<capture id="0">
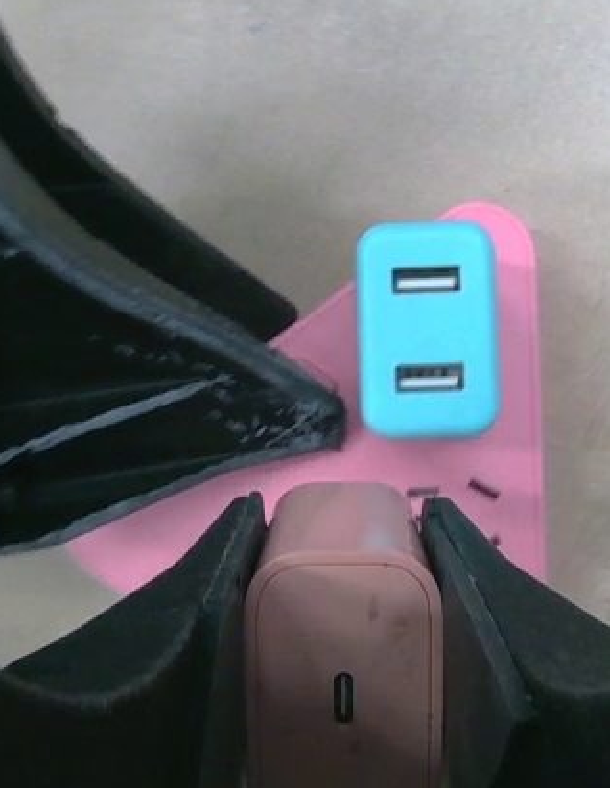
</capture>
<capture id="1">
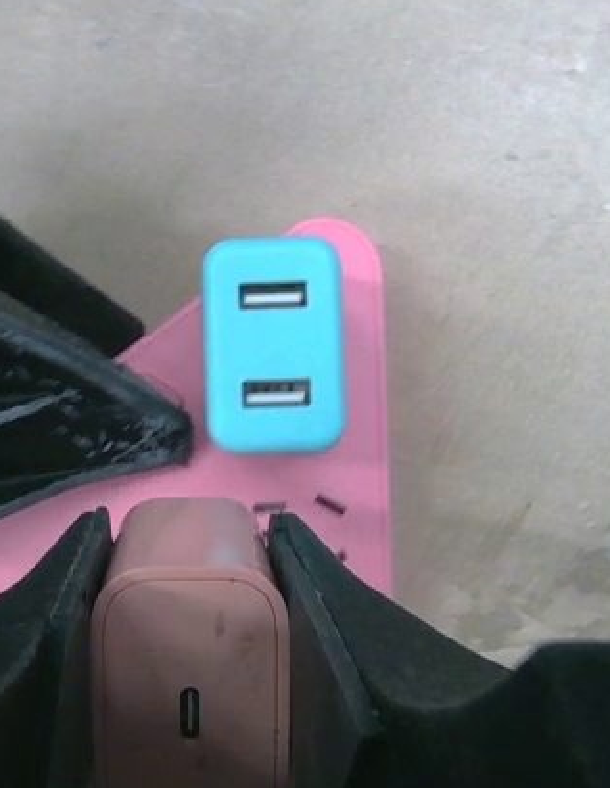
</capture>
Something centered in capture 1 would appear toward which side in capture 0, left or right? Right.
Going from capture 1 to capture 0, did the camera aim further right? No.
